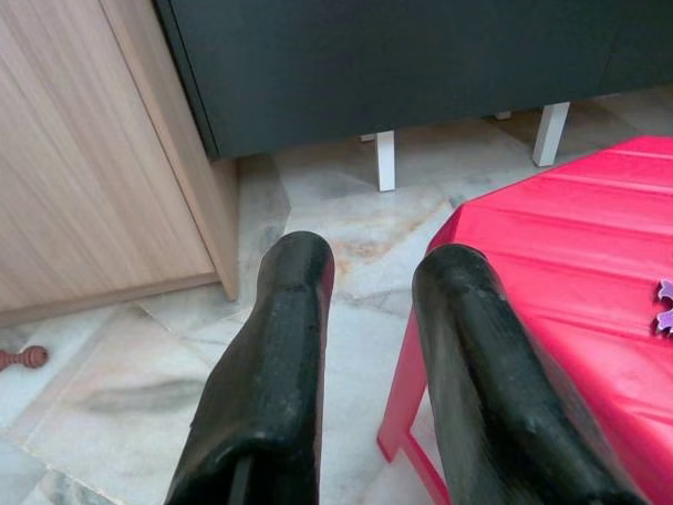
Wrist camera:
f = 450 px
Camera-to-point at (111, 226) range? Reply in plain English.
Around 0.703m.
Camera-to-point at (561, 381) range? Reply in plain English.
Around 0.064m.
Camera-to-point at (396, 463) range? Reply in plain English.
Around 0.632m.
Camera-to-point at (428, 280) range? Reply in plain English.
Around 0.094m.
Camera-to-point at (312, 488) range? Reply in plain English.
Around 0.064m.
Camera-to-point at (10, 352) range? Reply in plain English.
Around 0.808m.
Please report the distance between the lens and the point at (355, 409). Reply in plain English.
I'd estimate 0.695m.
